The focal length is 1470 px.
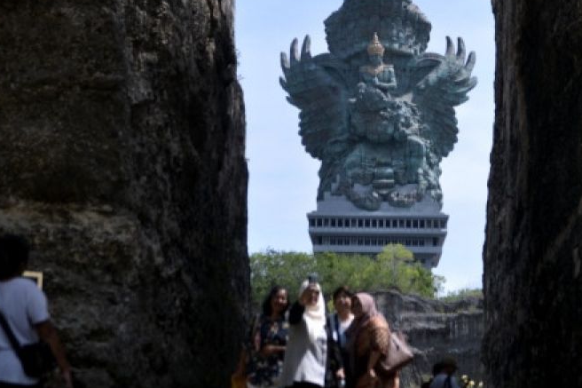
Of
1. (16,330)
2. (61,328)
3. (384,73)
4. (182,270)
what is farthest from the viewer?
(384,73)

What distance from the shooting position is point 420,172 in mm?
77782

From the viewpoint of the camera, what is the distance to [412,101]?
252 ft

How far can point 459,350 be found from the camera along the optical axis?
40036mm

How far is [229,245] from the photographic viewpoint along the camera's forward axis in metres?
21.0

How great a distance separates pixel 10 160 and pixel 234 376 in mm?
3419

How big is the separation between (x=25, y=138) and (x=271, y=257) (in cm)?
6370

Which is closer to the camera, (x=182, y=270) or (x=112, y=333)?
(x=112, y=333)

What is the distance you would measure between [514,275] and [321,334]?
9.65 metres

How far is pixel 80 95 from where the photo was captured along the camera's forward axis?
14477 millimetres

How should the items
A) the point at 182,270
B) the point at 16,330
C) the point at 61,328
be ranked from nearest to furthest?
the point at 16,330, the point at 61,328, the point at 182,270

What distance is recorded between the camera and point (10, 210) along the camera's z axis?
46.8 feet

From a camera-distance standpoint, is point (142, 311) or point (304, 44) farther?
point (304, 44)

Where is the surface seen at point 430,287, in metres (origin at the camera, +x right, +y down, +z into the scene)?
(7.54, 5.03, 79.02)

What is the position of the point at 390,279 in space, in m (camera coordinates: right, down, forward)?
(5.24, 4.48, 77.02)

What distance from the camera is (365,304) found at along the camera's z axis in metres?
12.3

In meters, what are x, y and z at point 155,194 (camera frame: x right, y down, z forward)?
(-1.43, 0.01, 15.68)

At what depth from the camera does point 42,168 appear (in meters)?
14.3

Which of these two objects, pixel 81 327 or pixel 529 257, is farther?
pixel 529 257

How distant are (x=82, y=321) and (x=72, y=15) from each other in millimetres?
2993

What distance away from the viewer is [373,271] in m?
76.3

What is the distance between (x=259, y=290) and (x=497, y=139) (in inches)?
1727
